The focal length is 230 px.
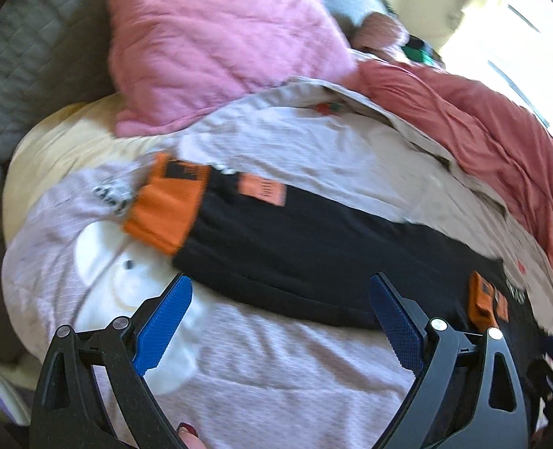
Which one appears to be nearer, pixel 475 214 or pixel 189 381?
pixel 189 381

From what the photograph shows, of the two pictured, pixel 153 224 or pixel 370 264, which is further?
pixel 370 264

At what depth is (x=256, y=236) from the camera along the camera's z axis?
18.2 centimetres

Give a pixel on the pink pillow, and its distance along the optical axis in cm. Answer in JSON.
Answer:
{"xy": [212, 48], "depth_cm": 27.1}

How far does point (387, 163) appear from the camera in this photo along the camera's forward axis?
349mm

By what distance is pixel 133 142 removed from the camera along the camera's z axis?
23.7 centimetres

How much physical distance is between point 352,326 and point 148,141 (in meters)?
0.301

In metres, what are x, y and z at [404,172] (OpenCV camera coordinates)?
(0.221, -0.087, 0.348)

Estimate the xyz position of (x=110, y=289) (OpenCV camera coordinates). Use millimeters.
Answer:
(-112, 45, 121)

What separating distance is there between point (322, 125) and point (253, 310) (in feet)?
1.055

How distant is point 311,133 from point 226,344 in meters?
0.312

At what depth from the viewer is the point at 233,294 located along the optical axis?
0.152 m

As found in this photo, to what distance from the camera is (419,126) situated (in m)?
0.464

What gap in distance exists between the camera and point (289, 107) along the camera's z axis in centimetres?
36.4

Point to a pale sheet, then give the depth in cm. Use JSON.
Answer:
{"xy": [279, 388], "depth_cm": 11.9}

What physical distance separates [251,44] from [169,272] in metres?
0.410

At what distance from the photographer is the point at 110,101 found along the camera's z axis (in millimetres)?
276

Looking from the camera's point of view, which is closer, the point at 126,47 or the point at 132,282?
the point at 132,282

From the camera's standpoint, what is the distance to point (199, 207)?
175 mm
